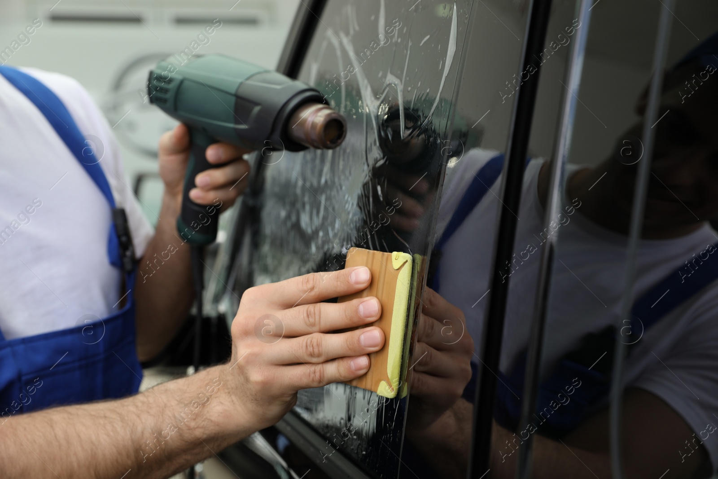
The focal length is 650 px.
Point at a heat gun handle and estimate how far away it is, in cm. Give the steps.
Pixel: (193, 213)
Edge pixels: (197, 129), (197, 244)
Span in pixels = 244 - 129 = 115 px
Real span ≈ 14.2 cm
Depth = focal length · real span / span in pixels = 650 · 14.2 / 115 = 80.3 cm
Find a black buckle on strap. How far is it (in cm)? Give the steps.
Pixel: (124, 239)
Edge pixels: (118, 208), (130, 272)
Span in pixels = √((130 - 118)² + (272 - 208)²) = 65 px
Real span ≈ 7.9 cm
Depth = focal length · real span / span in pixels = 650 · 7.9 / 65 = 79.0 cm
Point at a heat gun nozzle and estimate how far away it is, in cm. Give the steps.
Pixel: (317, 126)
Edge pixels: (289, 122), (346, 130)
Span in pixels = √((346 - 289)² + (130 - 122)²) = 58 px
Real span ≈ 5.4 cm
Depth = focal length · real span / span in pixels = 650 · 5.4 / 58 = 60.5 cm
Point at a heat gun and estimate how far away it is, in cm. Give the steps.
Pixel: (238, 119)
Edge pixels: (190, 129), (324, 99)
Span in pixels = √((324 - 190)² + (129 - 99)²) = 137 px
Real span ≈ 14.2 cm
Depth = focal length · real span / span in pixels = 650 · 14.2 / 137 = 67.4 cm
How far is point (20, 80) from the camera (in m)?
0.751
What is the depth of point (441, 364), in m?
0.482
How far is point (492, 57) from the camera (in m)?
0.477
